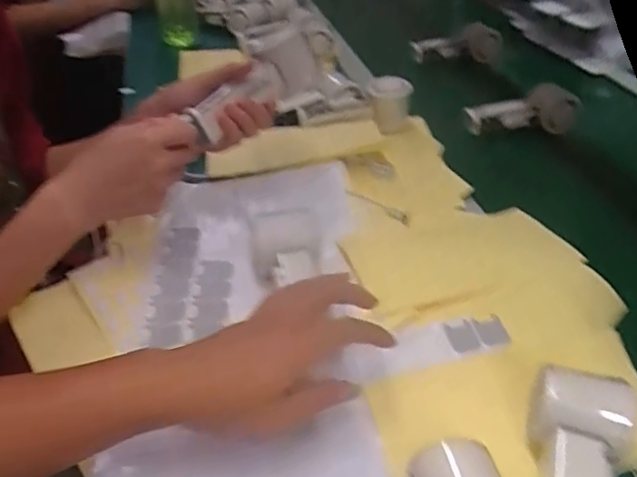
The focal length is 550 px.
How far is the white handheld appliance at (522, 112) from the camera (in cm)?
74.7
